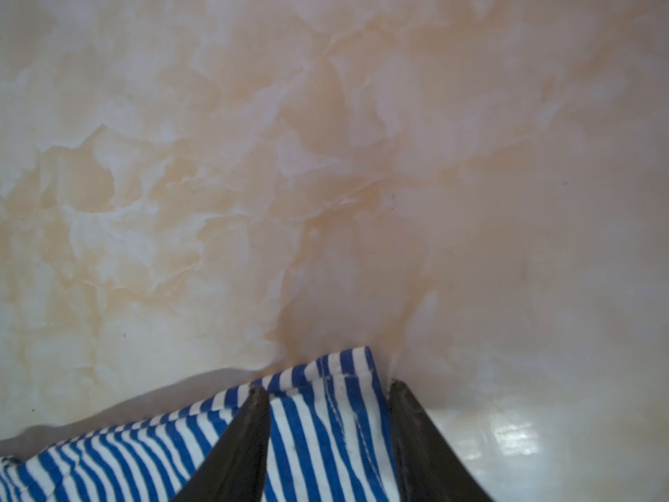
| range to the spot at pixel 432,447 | 3 inches |
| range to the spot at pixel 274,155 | 4 inches |
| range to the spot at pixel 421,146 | 3 inches |
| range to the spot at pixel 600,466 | 4 inches |
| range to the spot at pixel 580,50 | 3 inches |
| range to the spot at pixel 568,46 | 3 inches |
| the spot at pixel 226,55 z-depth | 4 inches |
